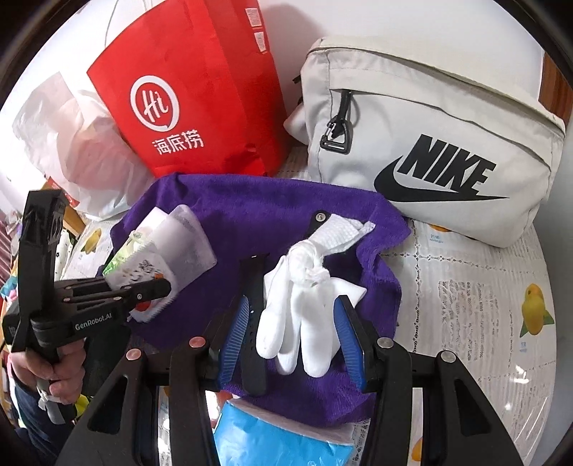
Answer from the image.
What's the length of the vector from the spot at pixel x=428, y=178 to the spot at pixel x=377, y=335? Give it in cm. Leave out the unit. 15.6
which of the spot at pixel x=340, y=348 and the spot at pixel x=209, y=317 does the camera see from farther away spot at pixel x=209, y=317
What distance is the spot at pixel x=428, y=178 from the camera at? Give it in cm. Leave out the unit. 16.6
The spot at pixel x=306, y=411 vs the spot at pixel x=377, y=335: is the first one farther from the camera? (yes/no) yes
which is deeper the spot at pixel x=164, y=330 or the spot at pixel x=244, y=369 spot at pixel x=164, y=330
